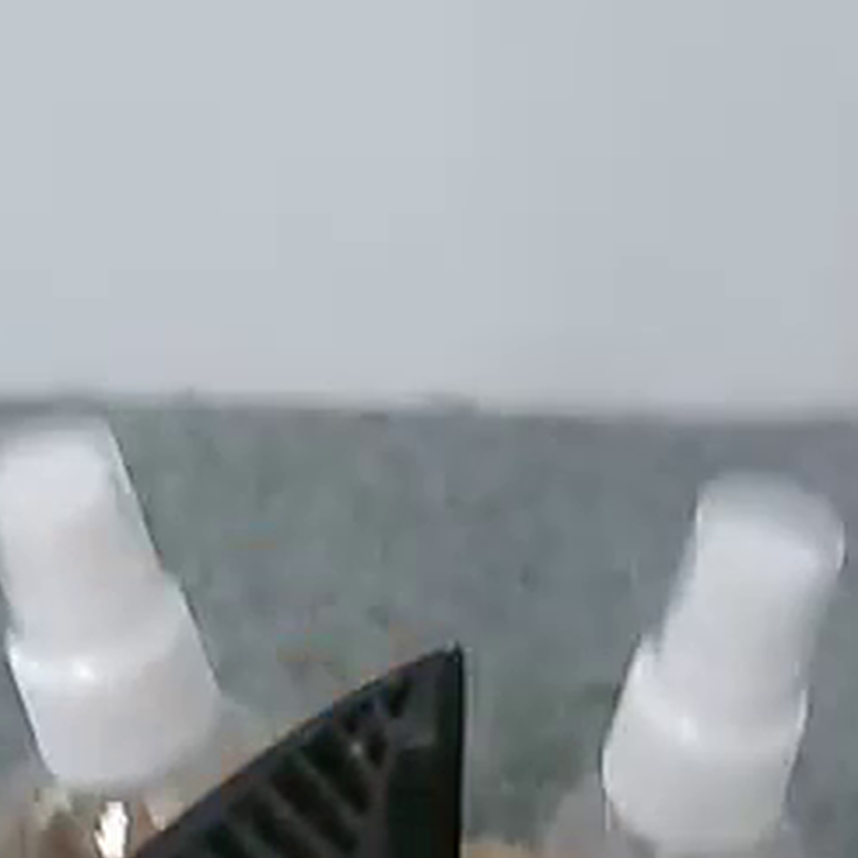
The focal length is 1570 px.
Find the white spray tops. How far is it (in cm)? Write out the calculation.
Pixel: (730, 639)
Edge pixels: (639, 648), (806, 689)
Size in pixels = √((806 - 639)² + (689 - 648)²) = 172 px
True size ≈ 2.1 cm
Depth = focal length · true size / size in pixels = 1570 · 2.1 / 172 = 19.2 cm
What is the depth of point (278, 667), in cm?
35.7
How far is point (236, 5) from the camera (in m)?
0.366
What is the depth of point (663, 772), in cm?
19.3
